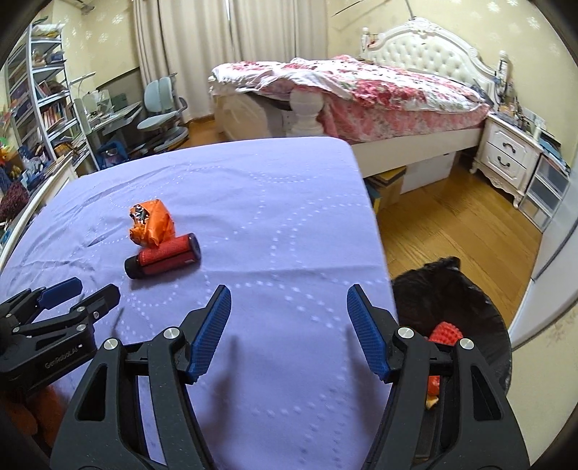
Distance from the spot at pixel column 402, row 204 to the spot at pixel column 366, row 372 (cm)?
118.1
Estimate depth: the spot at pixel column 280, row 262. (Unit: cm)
16.7
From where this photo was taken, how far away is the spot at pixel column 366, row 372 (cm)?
10.4
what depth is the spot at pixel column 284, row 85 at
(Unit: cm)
51.5
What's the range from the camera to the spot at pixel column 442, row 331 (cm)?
25.9
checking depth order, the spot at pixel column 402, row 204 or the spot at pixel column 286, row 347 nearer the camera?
spot at pixel column 286, row 347
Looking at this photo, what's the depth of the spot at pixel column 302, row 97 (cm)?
51.0
